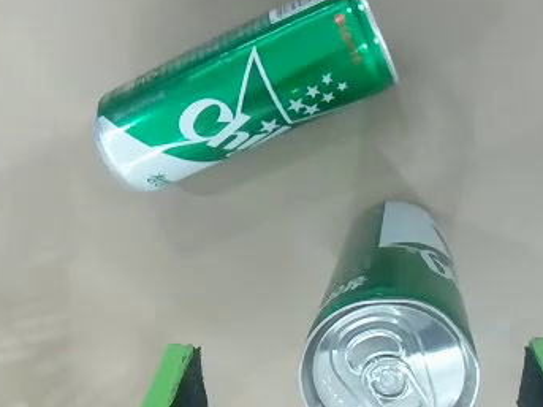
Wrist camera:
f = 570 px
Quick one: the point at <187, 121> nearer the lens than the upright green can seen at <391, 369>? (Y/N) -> N.
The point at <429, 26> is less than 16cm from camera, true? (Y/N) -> N.
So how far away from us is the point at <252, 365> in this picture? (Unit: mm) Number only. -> 306
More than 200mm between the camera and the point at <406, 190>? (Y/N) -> Y.
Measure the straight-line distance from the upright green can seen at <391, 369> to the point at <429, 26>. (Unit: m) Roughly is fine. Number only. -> 0.17
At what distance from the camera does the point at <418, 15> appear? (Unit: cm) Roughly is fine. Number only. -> 26
